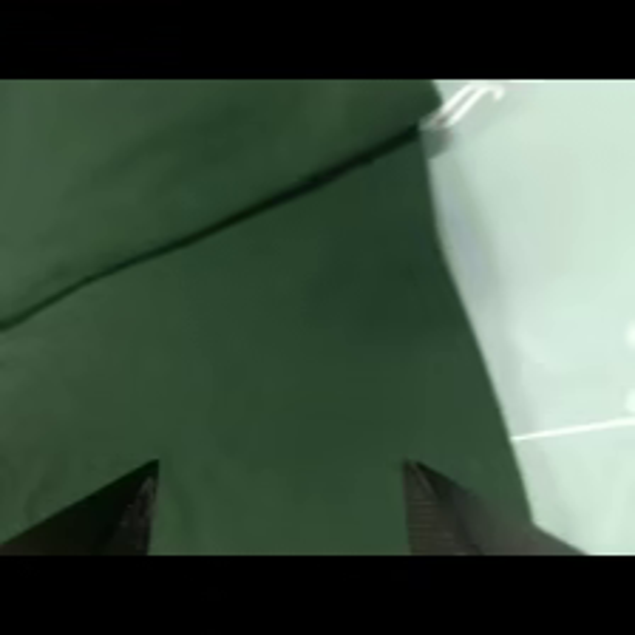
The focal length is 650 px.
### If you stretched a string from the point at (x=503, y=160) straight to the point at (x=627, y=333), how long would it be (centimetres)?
My estimate is 7.2 cm.

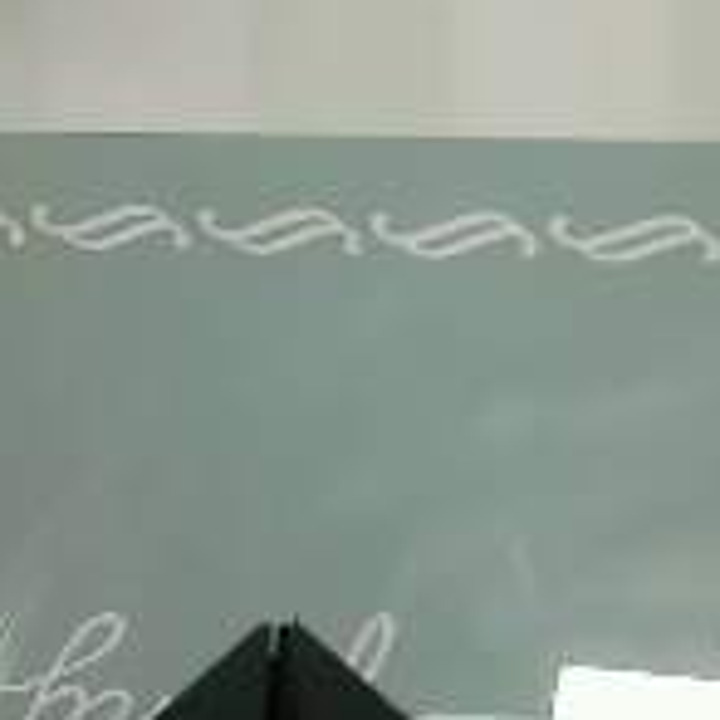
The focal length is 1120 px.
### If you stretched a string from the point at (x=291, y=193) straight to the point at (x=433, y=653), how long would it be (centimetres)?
My estimate is 12.3 cm.

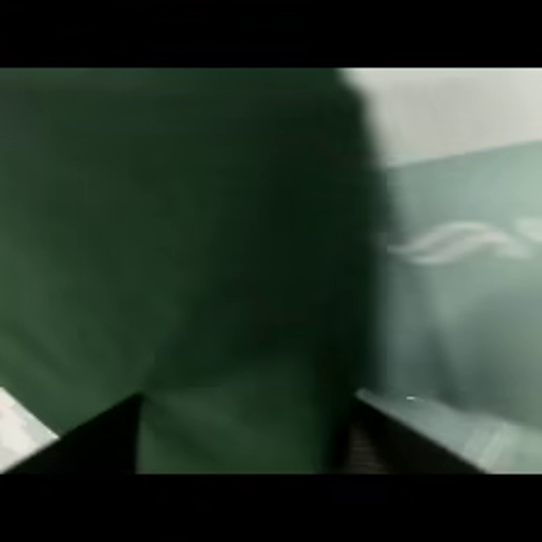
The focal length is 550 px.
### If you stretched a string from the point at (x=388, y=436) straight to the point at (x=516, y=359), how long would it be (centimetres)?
My estimate is 4.0 cm.

